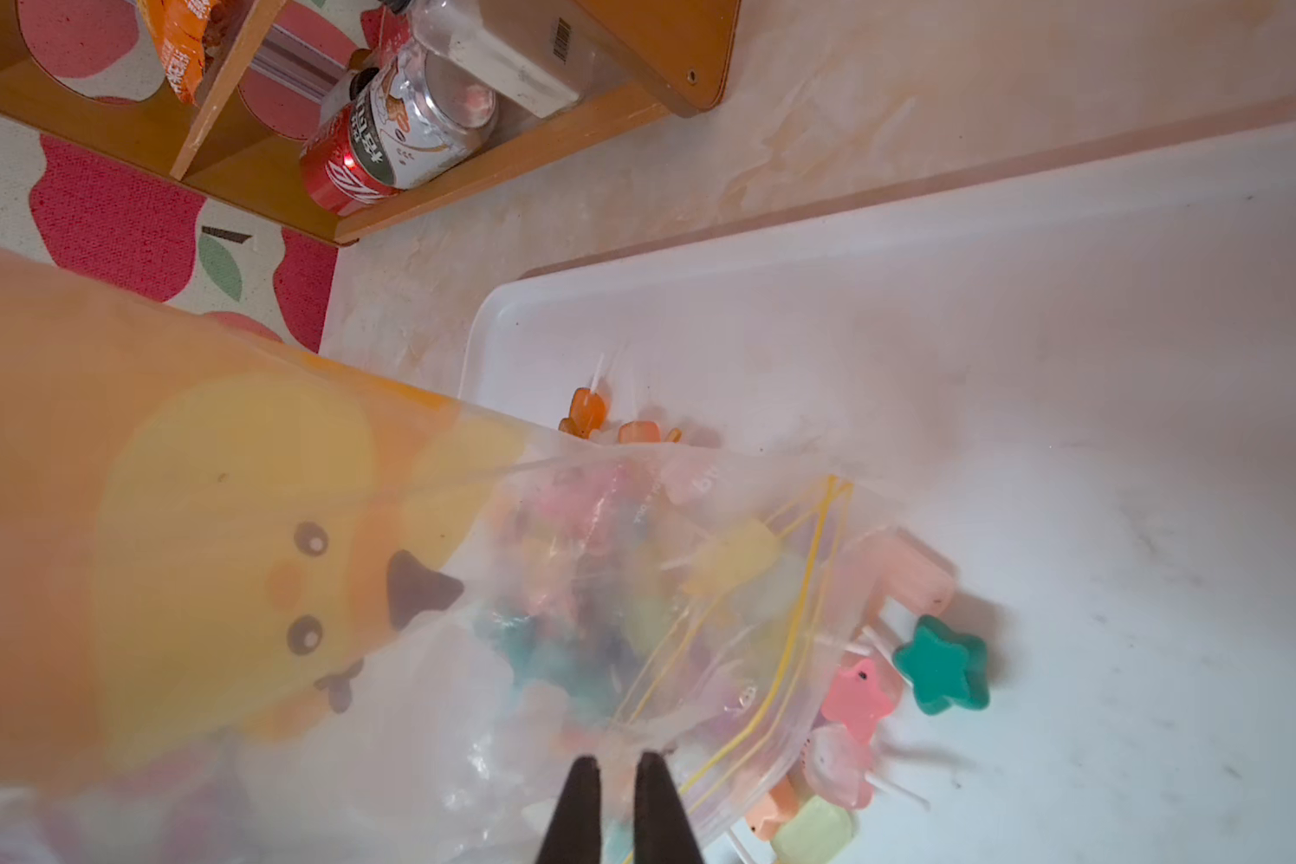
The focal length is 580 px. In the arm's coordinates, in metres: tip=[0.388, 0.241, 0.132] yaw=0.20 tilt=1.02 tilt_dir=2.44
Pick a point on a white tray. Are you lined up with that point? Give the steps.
White tray: at (1122, 355)
Going straight down, the gripper lands at: (884, 722)
Gap right in the picture ≈ 0.069 m
Gap up in the picture ≈ 0.087 m
Picture right, in the arm's axes = (cos(yaw), sin(yaw)) = (cos(0.20), sin(0.20)) = (0.980, 0.199)
Picture up, in the arm's axes = (-sin(yaw), cos(yaw)) = (-0.199, 0.980)
Move = gap right · picture right + gap up · picture up = 0.069 · (0.980, 0.199) + 0.087 · (-0.199, 0.980) = (0.050, 0.099) m
Goal = tip + move = (0.388, 0.241) + (0.050, 0.099) = (0.438, 0.340) m
Distance to move = √(0.050² + 0.099²) = 0.111 m
Lined up (within 0.02 m)? 0.111 ≥ 0.02, so no
